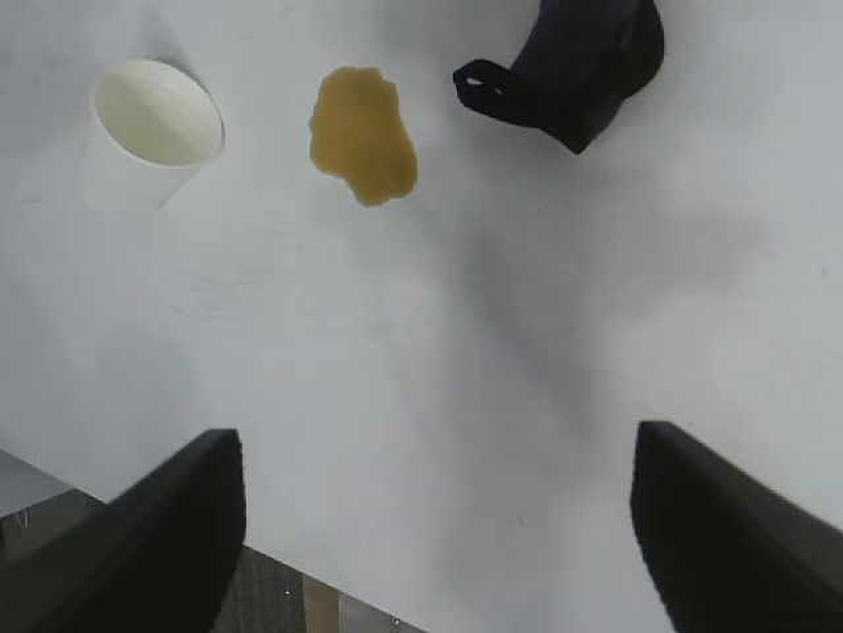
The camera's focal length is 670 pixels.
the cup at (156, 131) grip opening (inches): 3
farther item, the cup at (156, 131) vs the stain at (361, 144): cup
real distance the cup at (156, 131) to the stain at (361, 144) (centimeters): 16
